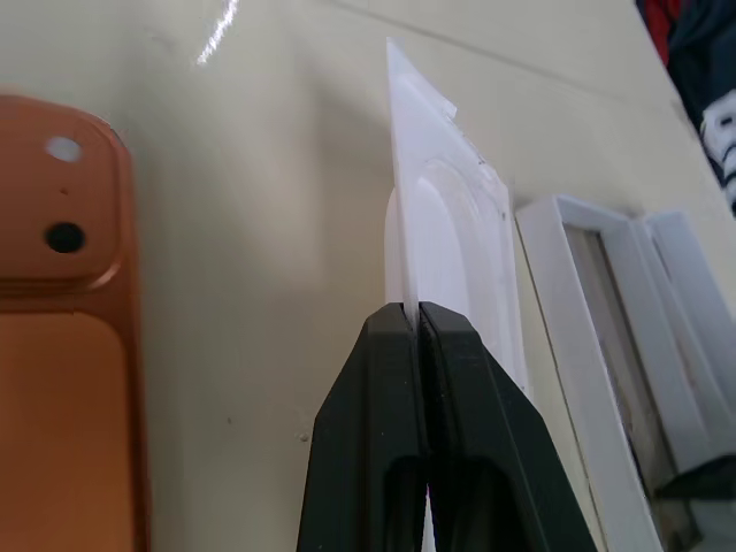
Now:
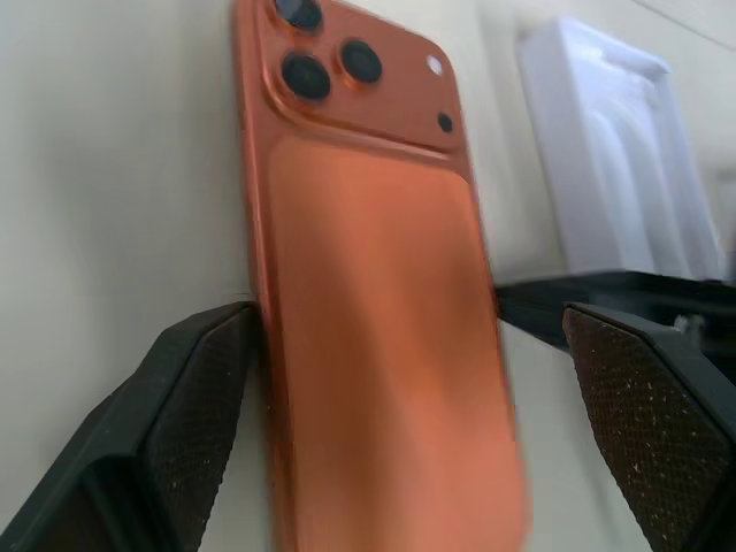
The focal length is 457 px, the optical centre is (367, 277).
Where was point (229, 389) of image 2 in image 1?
on the gripper
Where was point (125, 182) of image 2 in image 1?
out of view
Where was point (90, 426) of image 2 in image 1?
on the gripper
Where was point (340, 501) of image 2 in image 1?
out of view
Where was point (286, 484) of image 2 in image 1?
out of view
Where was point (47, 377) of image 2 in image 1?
out of view
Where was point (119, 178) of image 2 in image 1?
out of view
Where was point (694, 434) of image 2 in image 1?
on the gripper
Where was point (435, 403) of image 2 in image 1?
out of view
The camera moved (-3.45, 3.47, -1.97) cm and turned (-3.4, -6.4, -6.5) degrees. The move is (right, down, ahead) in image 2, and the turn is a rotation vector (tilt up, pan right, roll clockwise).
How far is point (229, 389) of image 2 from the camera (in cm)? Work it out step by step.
In image 1: it moves with the camera, so can't triangulate
Depth: about 8.2 cm
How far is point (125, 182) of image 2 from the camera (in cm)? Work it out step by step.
In image 1: out of view, so can't triangulate
Depth: about 9.5 cm
